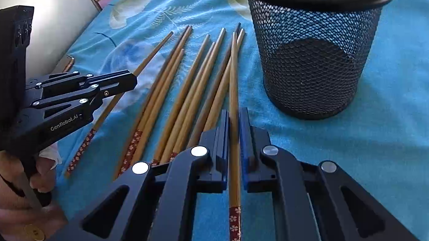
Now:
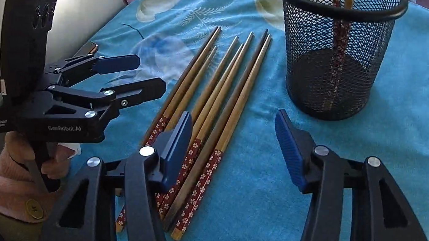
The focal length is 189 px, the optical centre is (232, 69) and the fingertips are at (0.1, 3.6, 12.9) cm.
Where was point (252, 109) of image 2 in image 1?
[228, 114]
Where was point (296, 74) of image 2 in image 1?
[272, 72]
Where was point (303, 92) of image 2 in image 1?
[281, 91]
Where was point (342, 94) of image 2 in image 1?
[326, 90]
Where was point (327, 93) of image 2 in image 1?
[308, 90]
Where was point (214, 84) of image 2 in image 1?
[187, 89]
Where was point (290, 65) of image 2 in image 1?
[264, 62]
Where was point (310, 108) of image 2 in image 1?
[291, 108]
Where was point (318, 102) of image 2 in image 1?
[299, 101]
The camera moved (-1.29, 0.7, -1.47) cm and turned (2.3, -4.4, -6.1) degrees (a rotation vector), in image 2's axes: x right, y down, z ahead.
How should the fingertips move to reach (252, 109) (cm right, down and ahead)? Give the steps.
In image 1: (228, 114)
Lens distortion: small
Without the rotation = (228, 114) rotated by (-2.3, 4.4, 6.1) degrees = (237, 122)
Shift in x = 237 - 252 = -15 px
Pixels from centre = 237 - 232 = 5 px
Depth = (focal length · move right - pixels from centre · move ahead) / shift = (189 · (-1.29) - 5 · (-1.47)) / (-15) = (-243.81 - (-7.35)) / (-15) = -236.46 / (-15) = 15.8 cm
Right of the camera = (x - centre x) · depth / focal length = (252 - 232) · 15.8 / 189 = 1.7 cm
Down from the camera = (y - centre y) · depth / focal length = (109 - 69) · 15.8 / 189 = 3.3 cm
Offset = (right, down, depth) - fingertips = (1.7, 3.3, 15.8) - (0.1, 3.6, 12.9) = (1.6, -0.3, 2.9) cm
Would the fingertips close on that exact spot? no
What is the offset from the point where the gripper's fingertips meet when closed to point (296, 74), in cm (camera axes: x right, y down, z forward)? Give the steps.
In image 1: (272, 72)
Lens distortion: small
Without the rotation = (272, 72) rotated by (-2.3, 4.4, 6.1) degrees = (287, 85)
Shift in y = 85 - 74 = 11 px
Pixels from centre = 85 - 69 = 16 px
Depth = (focal length · move down - pixels from centre · move ahead) / shift = (189 · 0.7 - 16 · (-1.47)) / 11 = (132.3 - (-23.52)) / 11 = 155.82 / 11 = 14.2 cm
Right of the camera ≈ 5.1 cm
Down from the camera ≈ 0.4 cm
Offset = (right, down, depth) - fingertips = (5.1, 0.4, 14.2) - (0.1, 3.6, 12.9) = (5.0, -3.2, 1.3) cm
Would the fingertips close on that exact spot? no
